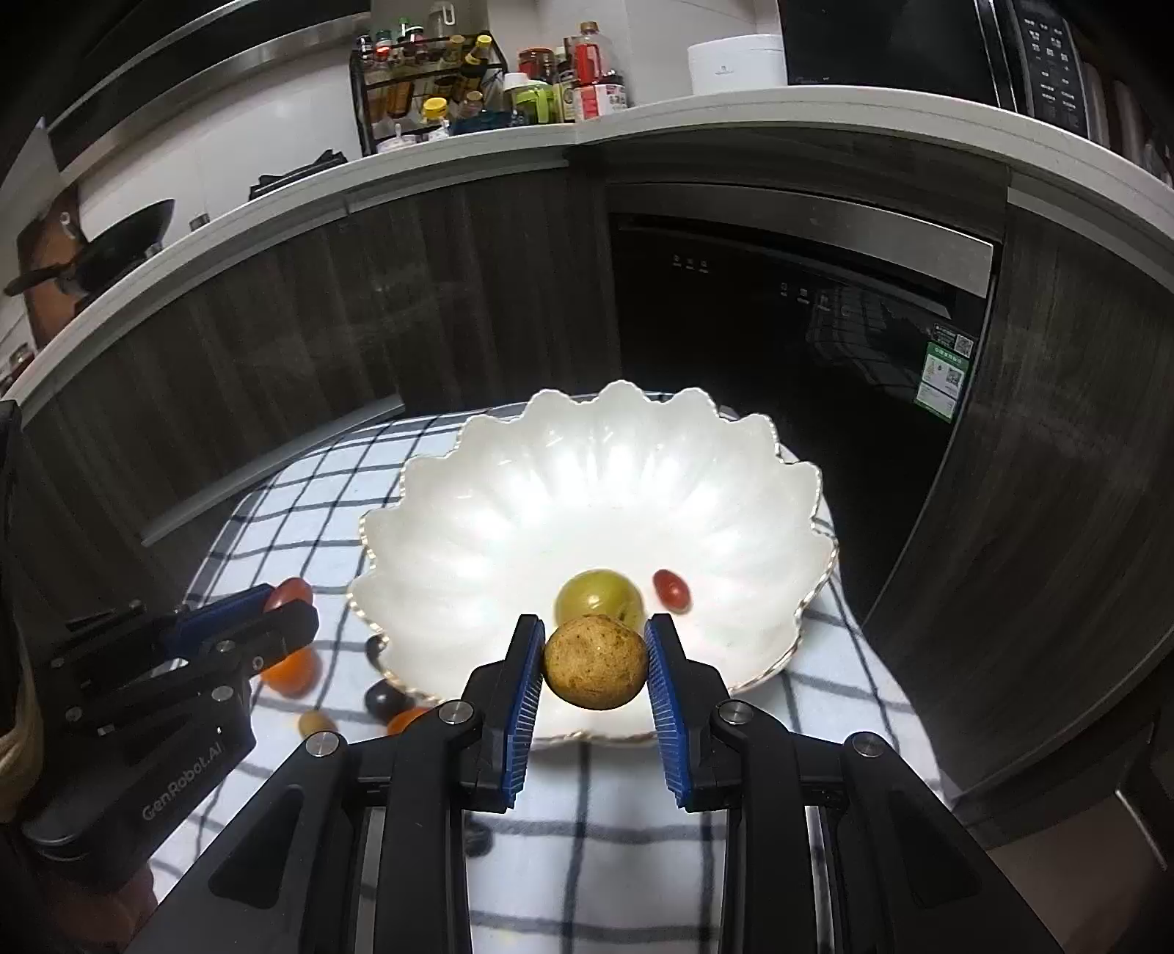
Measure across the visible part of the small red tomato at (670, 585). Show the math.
True size: about 2.8 cm
Edges: (665, 569), (680, 614)
Apparent size = sqrt((680 - 665)^2 + (614 - 569)^2) = 47 px
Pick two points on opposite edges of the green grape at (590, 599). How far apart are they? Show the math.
True size: about 4.6 cm
Edges: (556, 596), (644, 604)
Apparent size = sqrt((644 - 556)^2 + (604 - 596)^2) = 88 px
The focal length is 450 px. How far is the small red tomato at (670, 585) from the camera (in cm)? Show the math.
Depth = focal length * true size / apparent size = 450 * 2.8 / 47 = 26.8 cm
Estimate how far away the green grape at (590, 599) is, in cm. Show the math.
Depth = focal length * true size / apparent size = 450 * 4.6 / 88 = 23.5 cm
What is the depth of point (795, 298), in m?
0.425
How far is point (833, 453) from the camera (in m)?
0.479
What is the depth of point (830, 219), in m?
0.329
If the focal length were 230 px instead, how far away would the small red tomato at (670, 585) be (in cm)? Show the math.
Depth = focal length * true size / apparent size = 230 * 2.8 / 47 = 13.7 cm
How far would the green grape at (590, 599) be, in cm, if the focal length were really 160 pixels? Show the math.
Depth = focal length * true size / apparent size = 160 * 4.6 / 88 = 8.4 cm
